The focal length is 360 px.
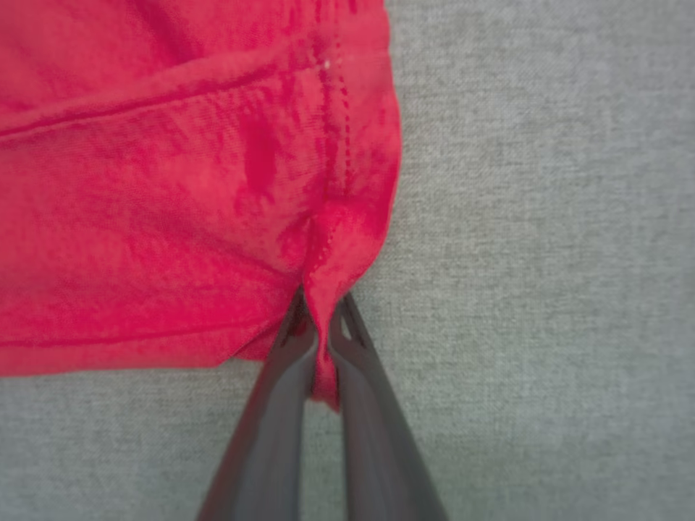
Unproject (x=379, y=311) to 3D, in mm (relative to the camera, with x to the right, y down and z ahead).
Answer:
(8, 13, 95)

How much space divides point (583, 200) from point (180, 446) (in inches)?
4.99

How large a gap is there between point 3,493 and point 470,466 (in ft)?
0.450

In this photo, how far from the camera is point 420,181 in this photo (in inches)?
3.71

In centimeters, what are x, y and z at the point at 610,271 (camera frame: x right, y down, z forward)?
(6.9, 0.3, 9.9)

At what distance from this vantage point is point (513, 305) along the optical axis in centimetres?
9.8

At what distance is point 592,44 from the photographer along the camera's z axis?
97 millimetres

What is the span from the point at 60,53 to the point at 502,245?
12.8cm

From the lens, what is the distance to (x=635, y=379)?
0.333 feet

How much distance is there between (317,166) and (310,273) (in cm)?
2.7

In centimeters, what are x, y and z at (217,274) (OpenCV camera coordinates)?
(-3.4, 0.4, 9.2)

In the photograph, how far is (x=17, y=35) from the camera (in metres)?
0.082

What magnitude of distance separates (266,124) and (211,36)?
1.08 inches

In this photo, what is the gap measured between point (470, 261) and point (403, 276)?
0.70 inches

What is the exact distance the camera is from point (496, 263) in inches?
3.82

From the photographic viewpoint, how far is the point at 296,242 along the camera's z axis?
0.300 ft

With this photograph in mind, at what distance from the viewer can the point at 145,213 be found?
0.088 m

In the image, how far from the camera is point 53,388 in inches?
3.56
